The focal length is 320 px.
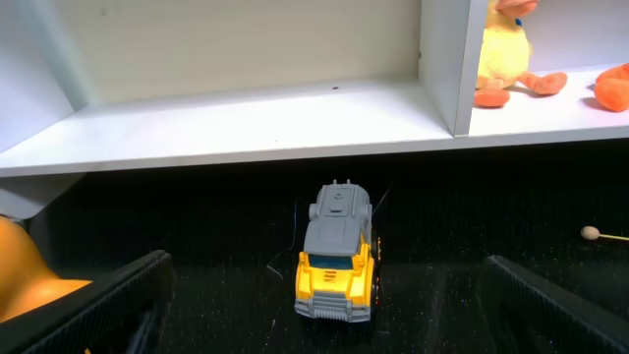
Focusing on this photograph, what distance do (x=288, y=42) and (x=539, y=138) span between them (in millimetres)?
321

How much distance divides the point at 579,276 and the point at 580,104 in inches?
6.40

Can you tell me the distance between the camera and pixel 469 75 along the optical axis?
258 mm

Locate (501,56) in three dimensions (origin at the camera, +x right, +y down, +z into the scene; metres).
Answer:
(0.201, -0.125, 0.326)

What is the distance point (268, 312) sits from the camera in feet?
0.88

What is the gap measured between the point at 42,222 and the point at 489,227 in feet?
1.81

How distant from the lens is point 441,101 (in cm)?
32.0

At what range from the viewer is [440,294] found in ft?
0.86

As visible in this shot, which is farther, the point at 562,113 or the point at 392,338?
the point at 562,113

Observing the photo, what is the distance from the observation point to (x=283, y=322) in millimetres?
259

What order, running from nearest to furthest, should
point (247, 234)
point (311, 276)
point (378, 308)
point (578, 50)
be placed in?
point (311, 276), point (378, 308), point (247, 234), point (578, 50)

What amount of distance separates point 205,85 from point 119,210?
0.723 feet

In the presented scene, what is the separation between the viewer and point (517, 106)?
32.0 cm

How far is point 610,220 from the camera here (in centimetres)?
30.7

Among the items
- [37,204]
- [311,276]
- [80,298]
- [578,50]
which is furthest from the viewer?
[37,204]

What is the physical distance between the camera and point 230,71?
473 mm

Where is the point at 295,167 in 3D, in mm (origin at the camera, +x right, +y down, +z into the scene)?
(-18, -15, 466)

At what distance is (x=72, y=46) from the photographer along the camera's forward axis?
472 millimetres

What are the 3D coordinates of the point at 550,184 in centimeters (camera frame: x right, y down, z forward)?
(28.1, 0.7, 36.4)

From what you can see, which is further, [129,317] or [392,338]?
[392,338]

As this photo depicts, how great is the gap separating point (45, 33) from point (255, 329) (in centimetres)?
51.1

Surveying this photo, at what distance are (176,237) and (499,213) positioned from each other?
1.170 ft

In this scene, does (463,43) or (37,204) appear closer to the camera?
(463,43)
